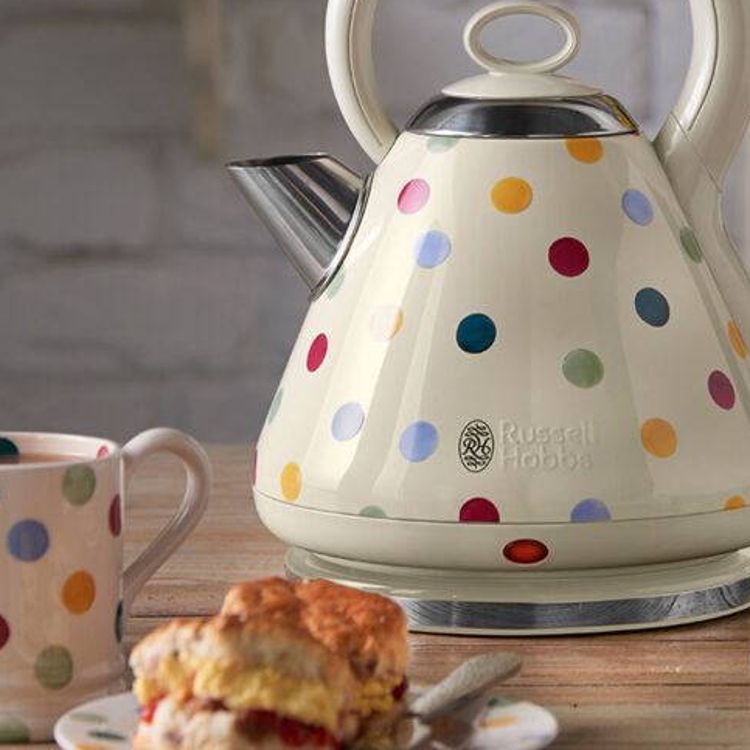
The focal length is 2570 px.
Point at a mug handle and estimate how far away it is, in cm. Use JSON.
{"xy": [187, 502], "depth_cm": 80.0}
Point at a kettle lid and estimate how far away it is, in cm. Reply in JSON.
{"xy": [520, 90], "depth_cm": 85.2}
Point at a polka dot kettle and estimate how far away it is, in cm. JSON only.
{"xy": [534, 302], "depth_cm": 81.8}
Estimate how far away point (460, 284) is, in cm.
82.4
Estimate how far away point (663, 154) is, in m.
0.873
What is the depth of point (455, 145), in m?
0.846
